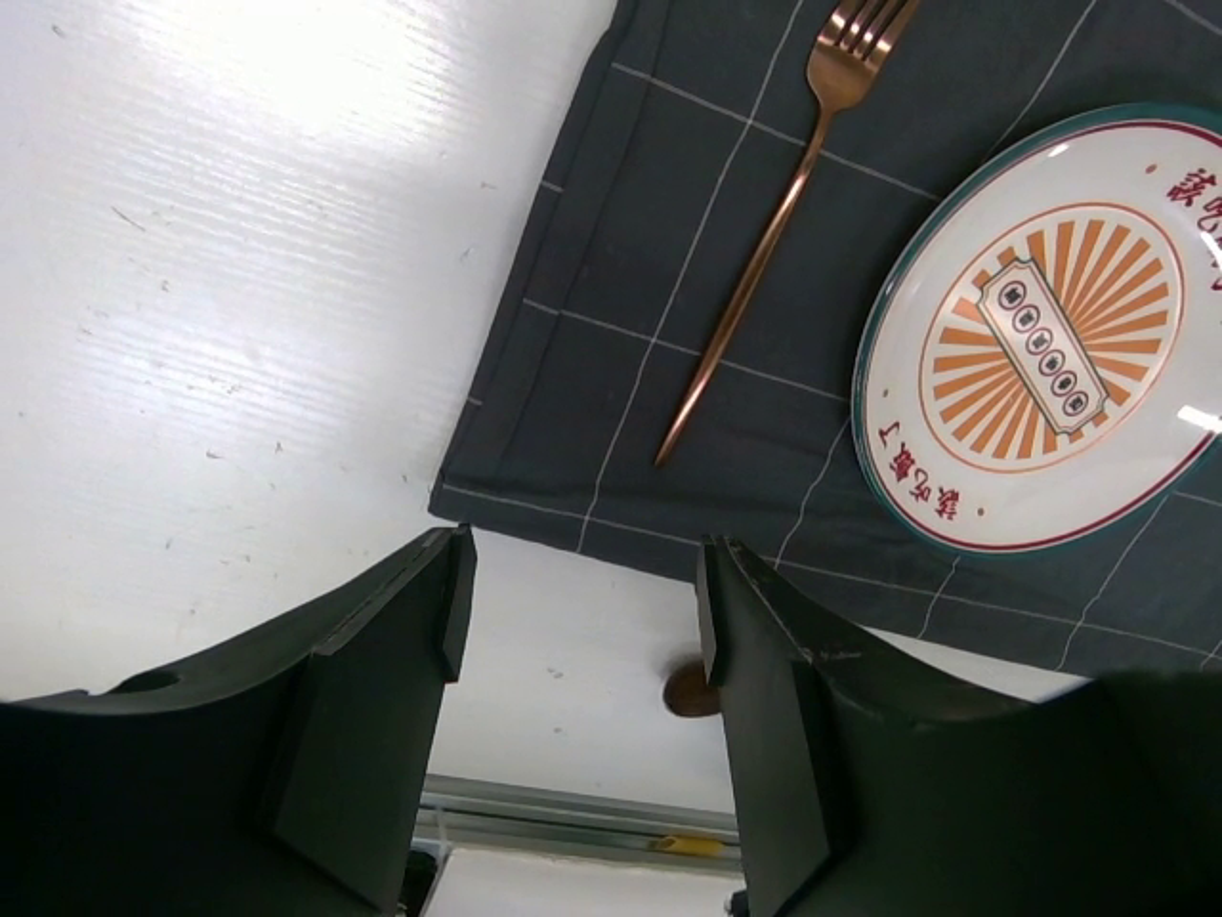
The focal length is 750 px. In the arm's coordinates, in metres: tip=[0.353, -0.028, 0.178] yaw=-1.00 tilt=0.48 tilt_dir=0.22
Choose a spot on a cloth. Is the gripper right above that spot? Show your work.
Cloth: at (690, 125)
Going straight down, the gripper lands at: (526, 335)
Error right in the image ≈ 0.062 m
Error up in the image ≈ 0.076 m
Image right, in the arm's axes = (cos(yaw), sin(yaw)) = (cos(-1.00), sin(-1.00)) = (0.540, -0.841)
Image up, in the arm's axes = (-sin(yaw), cos(yaw)) = (0.841, 0.540)
Move = error right × image right + error up × image up = 0.062 × (0.540, -0.841) + 0.076 × (0.841, 0.540) = (0.097, -0.011) m
Goal = tip + move = (0.353, -0.028) + (0.097, -0.011) = (0.450, -0.039) m
Length of the move = √(0.097² + (-0.011)²) = 0.098 m
Lined up (within 0.02 m)? 0.098 ≥ 0.02, so no
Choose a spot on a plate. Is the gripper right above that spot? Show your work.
Plate: at (1037, 390)
Going straight down, the gripper lands at: (526, 335)
Error right in the image ≈ 0.232 m
Error up in the image ≈ -0.034 m
Image right, in the arm's axes = (cos(yaw), sin(yaw)) = (cos(-1.00), sin(-1.00)) = (0.540, -0.841)
Image up, in the arm's axes = (-sin(yaw), cos(yaw)) = (0.841, 0.540)
Move = error right × image right + error up × image up = 0.232 × (0.540, -0.841) + (-0.034) × (0.841, 0.540) = (0.097, -0.213) m
Goal = tip + move = (0.353, -0.028) + (0.097, -0.213) = (0.450, -0.241) m
Length of the move = √(0.097² + (-0.213)²) = 0.234 m
Lined up (within 0.02 m)? 0.234 ≥ 0.02, so no
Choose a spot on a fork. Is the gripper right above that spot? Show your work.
Fork: at (854, 42)
Going straight down, the gripper lands at: (526, 335)
Error right in the image ≈ 0.119 m
Error up in the image ≈ 0.103 m
Image right, in the arm's axes = (cos(yaw), sin(yaw)) = (cos(-1.00), sin(-1.00)) = (0.540, -0.841)
Image up, in the arm's axes = (-sin(yaw), cos(yaw)) = (0.841, 0.540)
Move = error right × image right + error up × image up = 0.119 × (0.540, -0.841) + 0.103 × (0.841, 0.540) = (0.151, -0.044) m
Goal = tip + move = (0.353, -0.028) + (0.151, -0.044) = (0.504, -0.072) m
Length of the move = √(0.151² + (-0.044)²) = 0.157 m
Lined up (within 0.02 m)? 0.157 ≥ 0.02, so no
